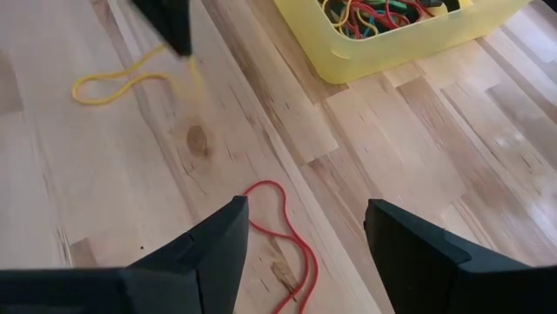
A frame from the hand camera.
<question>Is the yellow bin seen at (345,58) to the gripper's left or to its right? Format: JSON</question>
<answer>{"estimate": "right"}</answer>
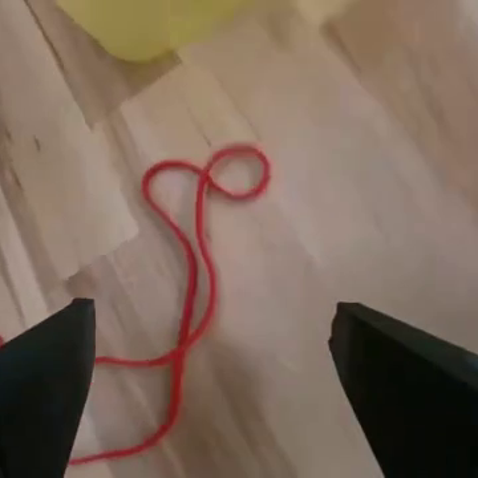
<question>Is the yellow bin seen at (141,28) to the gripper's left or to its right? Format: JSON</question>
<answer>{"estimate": "left"}</answer>
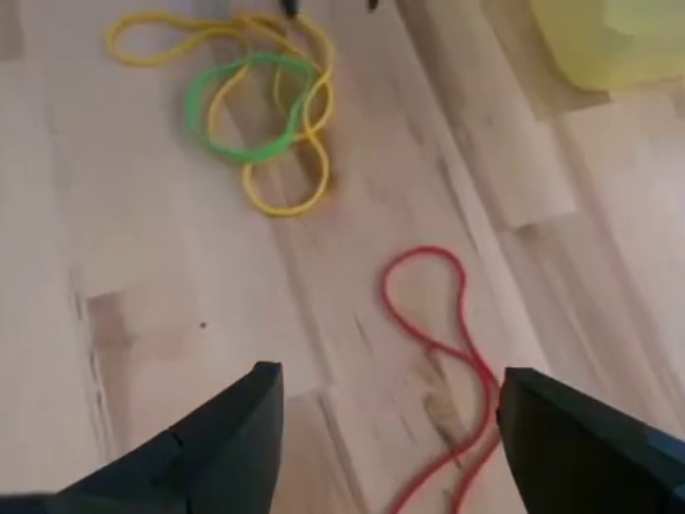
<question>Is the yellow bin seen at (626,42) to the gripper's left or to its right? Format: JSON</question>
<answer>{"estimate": "right"}</answer>
